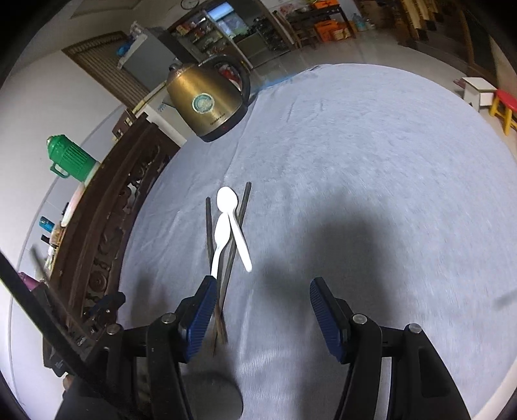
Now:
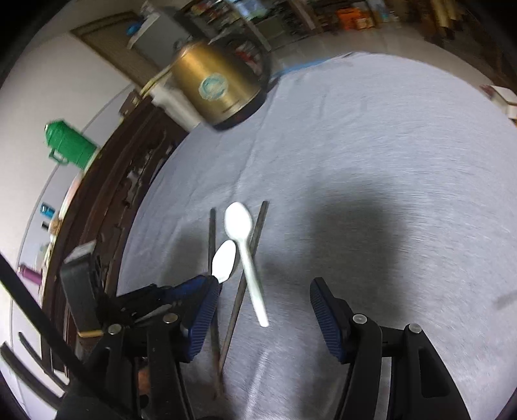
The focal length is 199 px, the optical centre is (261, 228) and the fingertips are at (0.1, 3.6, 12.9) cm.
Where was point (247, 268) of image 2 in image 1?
[236, 233]
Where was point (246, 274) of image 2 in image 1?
[235, 238]
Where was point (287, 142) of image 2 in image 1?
[263, 141]
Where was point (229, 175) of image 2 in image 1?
[218, 172]
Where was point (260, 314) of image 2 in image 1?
[247, 263]
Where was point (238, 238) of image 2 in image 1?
[228, 212]
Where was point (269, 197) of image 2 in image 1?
[251, 180]
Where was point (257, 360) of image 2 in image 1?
[246, 302]
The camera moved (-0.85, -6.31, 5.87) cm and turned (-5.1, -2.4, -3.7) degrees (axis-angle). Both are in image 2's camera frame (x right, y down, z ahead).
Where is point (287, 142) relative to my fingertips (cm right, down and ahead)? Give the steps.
Same point in image 1: (263, 141)
Lens distortion: too large to triangulate
Estimated depth: about 26.0 cm
Right of the camera: about 3.6 cm
Down from the camera: about -12.0 cm
Offset = (right, down, depth) - fingertips = (3.6, -12.0, 26.0) - (0.1, 3.6, 12.9) = (3.5, -15.6, 13.1) cm
Is that point where the fingertips would close? no
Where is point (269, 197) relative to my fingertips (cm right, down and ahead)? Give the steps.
Same point in image 1: (251, 180)
Lens distortion: small
Without the rotation = (251, 180) rotated by (5.1, 2.4, 3.7) degrees = (263, 161)
Parallax in y = 161 - 197 = -36 px
Pixels from centre = 161 - 228 = -67 px
Depth = (focal length * move down - pixels from centre * move ahead) / parallax = (199 * (-6.31) - (-67) * 5.87) / (-36) = (-1255.69 - (-393.29)) / (-36) = -862.4 / (-36) = 24.0 cm
Right of the camera = (x - centre x) * depth / focal length = (269 - 261) * 24.0 / 199 = 1.0 cm
Down from the camera = (y - centre y) * depth / focal length = (197 - 228) * 24.0 / 199 = -3.7 cm
Offset = (right, down, depth) - fingertips = (1.0, -3.7, 24.0) - (0.1, 3.6, 12.9) = (0.9, -7.3, 11.1) cm
Is that point where the fingertips would close? no
